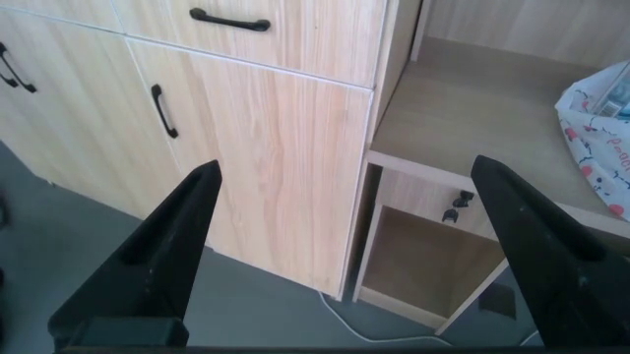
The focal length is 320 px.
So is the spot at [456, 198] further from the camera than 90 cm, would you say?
nope
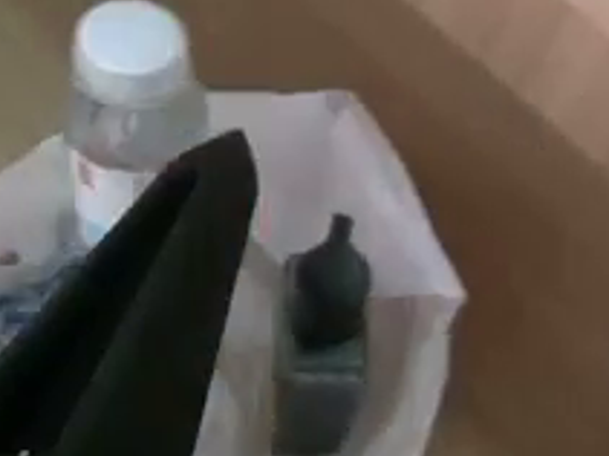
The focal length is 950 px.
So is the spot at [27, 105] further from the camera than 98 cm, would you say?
nope
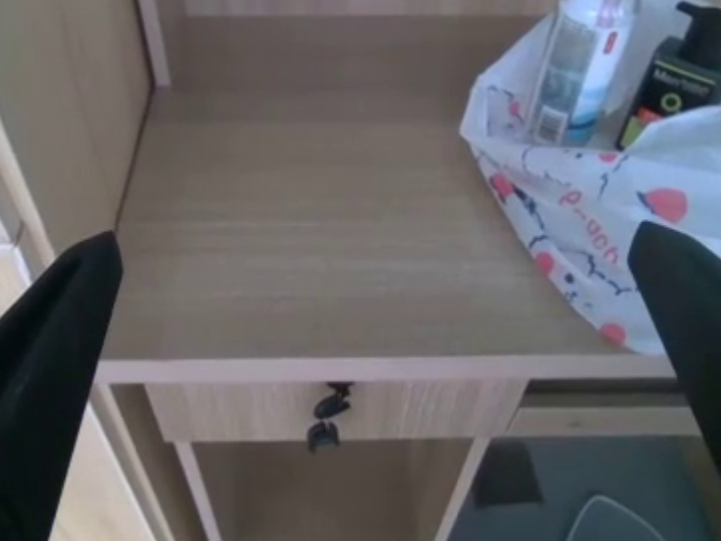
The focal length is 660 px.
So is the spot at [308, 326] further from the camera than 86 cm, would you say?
nope
